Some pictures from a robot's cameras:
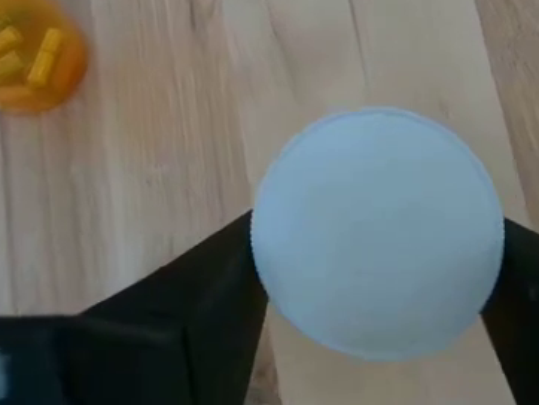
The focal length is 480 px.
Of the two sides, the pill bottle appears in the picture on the right.
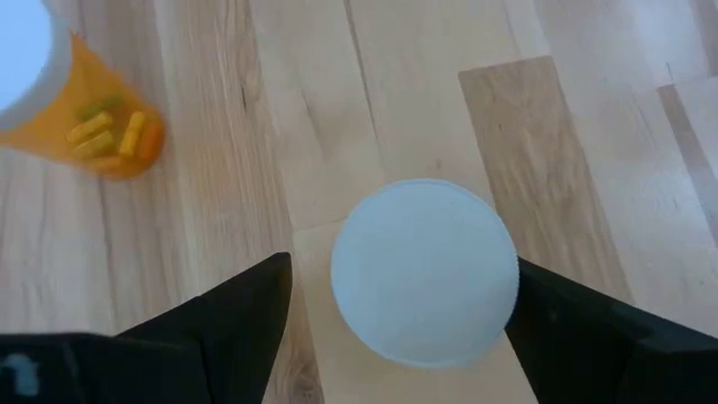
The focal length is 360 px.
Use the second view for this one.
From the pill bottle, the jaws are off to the right as seen in the photo.
